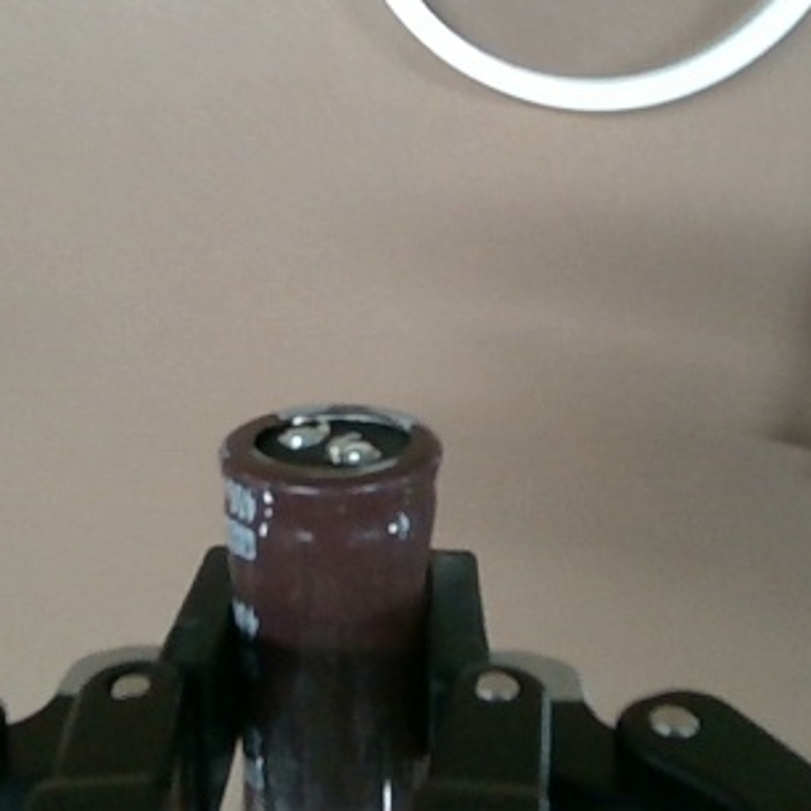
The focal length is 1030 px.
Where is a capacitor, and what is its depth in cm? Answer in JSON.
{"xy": [326, 484], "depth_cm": 12.4}
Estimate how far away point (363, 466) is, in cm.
13.0
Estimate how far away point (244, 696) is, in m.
0.139
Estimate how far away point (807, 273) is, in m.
0.349
